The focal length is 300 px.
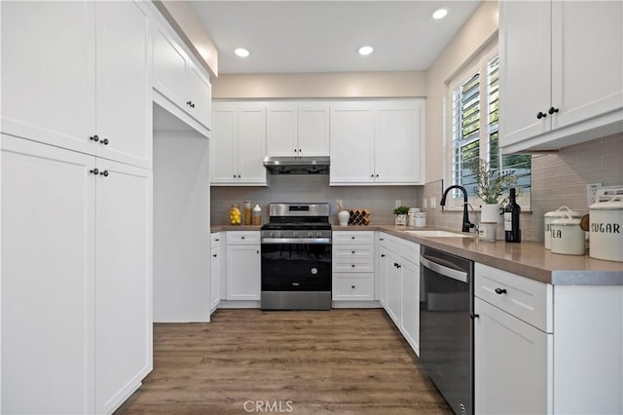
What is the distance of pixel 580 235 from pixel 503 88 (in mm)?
879

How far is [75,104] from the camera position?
1.28m

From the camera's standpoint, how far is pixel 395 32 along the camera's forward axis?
2.79 metres

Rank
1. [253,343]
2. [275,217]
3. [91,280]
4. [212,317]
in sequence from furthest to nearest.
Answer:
[275,217], [212,317], [253,343], [91,280]

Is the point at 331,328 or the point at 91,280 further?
the point at 331,328

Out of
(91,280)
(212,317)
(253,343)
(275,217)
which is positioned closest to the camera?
(91,280)

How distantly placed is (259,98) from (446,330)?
10.2 feet

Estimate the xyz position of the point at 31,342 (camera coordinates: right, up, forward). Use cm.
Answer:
(-101, -49, 110)

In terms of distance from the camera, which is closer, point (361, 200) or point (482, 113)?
point (482, 113)

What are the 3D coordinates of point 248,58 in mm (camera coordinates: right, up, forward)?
(-675, 1596, 3270)

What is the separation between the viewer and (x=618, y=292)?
926 millimetres

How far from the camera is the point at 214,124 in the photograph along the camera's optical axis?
365 centimetres

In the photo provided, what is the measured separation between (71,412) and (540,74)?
250 cm

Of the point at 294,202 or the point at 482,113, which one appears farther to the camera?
the point at 294,202

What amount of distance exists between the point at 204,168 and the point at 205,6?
135 cm

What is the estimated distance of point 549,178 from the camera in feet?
5.75

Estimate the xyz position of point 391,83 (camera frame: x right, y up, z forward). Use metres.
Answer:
(0.95, 1.46, 3.59)

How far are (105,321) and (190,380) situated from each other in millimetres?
801

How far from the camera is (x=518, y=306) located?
1082 millimetres

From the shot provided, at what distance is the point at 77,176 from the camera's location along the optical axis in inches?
50.9

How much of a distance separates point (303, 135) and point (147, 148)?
2.07 meters

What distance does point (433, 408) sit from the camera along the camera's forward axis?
1.71m

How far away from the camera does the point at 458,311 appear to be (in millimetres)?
1503
